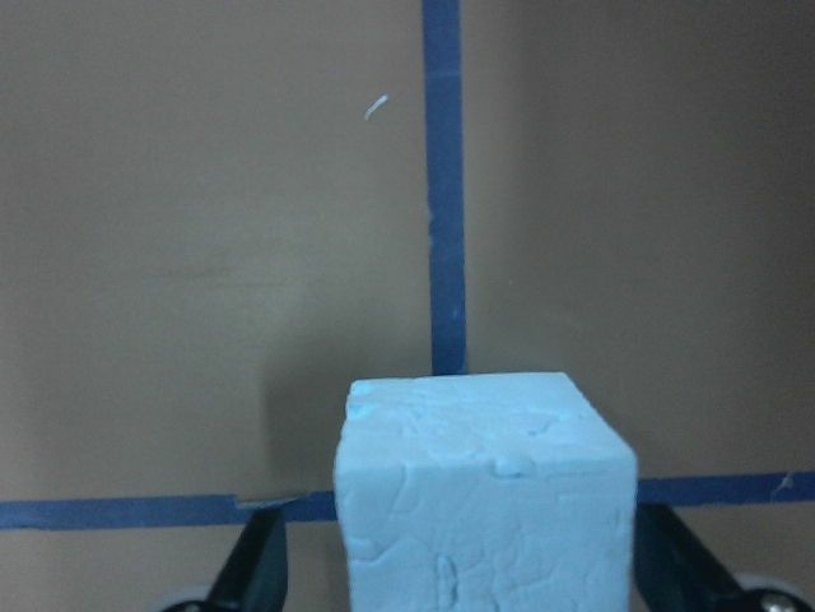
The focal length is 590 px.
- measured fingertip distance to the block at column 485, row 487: 5.3cm.
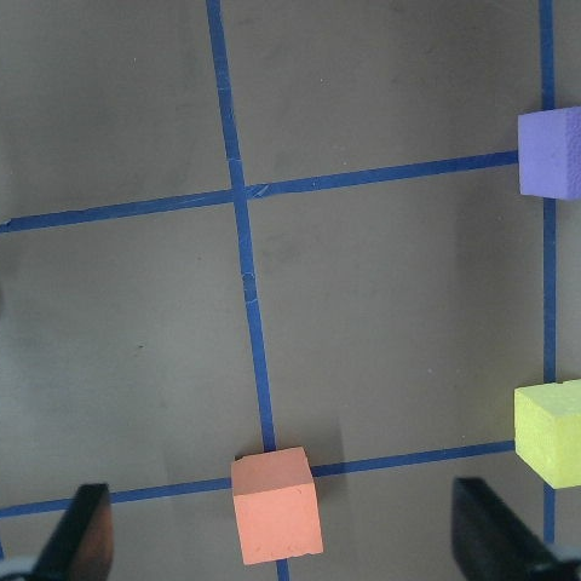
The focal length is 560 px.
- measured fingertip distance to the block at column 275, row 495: 27.8cm.
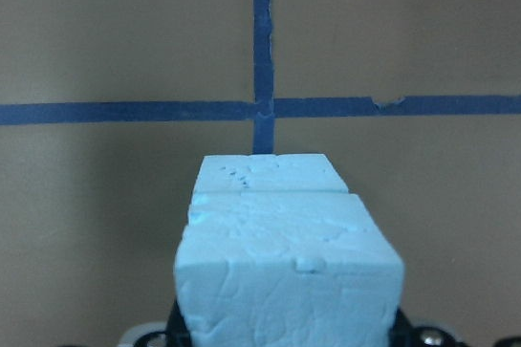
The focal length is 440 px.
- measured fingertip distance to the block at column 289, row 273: 4.9cm.
